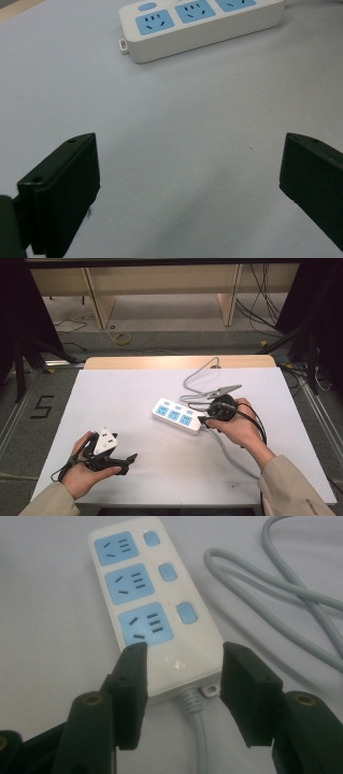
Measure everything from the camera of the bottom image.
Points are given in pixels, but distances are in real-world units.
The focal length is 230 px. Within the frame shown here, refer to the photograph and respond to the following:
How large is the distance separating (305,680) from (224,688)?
0.119 metres

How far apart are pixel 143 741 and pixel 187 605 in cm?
10.4

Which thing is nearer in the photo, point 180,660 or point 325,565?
point 180,660

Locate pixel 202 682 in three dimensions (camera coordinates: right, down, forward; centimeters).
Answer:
(2.2, 2.6, 16.2)

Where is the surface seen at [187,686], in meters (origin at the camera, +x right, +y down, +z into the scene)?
(0.010, 0.028, 0.157)

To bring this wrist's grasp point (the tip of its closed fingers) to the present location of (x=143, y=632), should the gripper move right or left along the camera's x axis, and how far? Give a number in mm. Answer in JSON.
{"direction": "left", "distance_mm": 26}

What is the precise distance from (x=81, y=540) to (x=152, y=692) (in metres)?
0.192

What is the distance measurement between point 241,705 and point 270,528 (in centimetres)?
23.6

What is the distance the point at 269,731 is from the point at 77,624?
18.0 cm

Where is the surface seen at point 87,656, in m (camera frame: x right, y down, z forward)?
(-0.071, 0.009, 0.193)

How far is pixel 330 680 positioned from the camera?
0.183 meters

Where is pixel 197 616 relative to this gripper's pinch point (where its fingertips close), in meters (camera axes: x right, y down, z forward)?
(0.014, -0.028, 0.061)

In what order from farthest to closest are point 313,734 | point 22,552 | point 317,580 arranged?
point 22,552 → point 317,580 → point 313,734

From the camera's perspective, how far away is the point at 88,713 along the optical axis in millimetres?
63

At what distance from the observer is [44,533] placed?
0.827ft

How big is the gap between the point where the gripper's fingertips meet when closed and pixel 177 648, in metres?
0.050

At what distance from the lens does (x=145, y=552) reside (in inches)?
7.88

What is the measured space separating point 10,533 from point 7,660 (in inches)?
6.13

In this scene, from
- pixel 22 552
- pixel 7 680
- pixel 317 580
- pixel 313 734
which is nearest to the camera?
pixel 313 734

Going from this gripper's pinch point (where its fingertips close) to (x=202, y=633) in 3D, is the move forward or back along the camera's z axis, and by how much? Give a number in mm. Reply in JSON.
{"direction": "forward", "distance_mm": 55}

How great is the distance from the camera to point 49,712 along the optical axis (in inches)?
6.90

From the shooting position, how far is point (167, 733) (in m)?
0.168

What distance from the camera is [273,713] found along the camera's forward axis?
73 millimetres

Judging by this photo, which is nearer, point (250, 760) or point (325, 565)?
point (250, 760)

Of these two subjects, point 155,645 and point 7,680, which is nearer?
point 155,645

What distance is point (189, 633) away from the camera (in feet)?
0.550

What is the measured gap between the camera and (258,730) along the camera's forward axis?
0.248 ft
